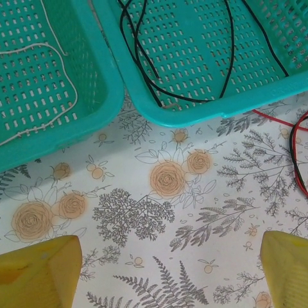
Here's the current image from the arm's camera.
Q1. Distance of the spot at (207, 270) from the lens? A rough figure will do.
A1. Roughly 10 inches.

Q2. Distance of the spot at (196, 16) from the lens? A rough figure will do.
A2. Roughly 14 inches.

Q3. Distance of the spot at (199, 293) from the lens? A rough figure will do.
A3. Roughly 10 inches.

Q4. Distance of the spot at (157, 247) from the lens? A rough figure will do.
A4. Roughly 10 inches.

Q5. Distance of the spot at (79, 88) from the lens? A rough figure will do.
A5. Roughly 12 inches.

